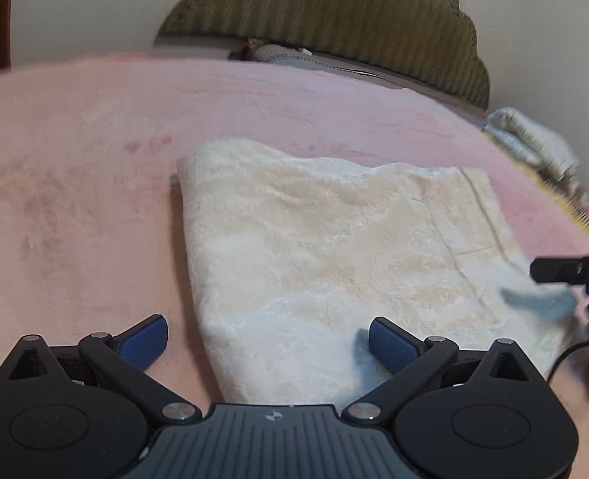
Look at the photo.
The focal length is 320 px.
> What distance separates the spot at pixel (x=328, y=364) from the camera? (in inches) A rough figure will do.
Around 5in.
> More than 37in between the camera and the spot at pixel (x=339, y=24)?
Yes.
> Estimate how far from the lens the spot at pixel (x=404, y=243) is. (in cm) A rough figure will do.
Around 21cm.
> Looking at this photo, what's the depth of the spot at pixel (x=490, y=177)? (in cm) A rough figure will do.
Around 45cm.
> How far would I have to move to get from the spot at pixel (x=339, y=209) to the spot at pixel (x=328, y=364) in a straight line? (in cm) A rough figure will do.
Around 10cm.
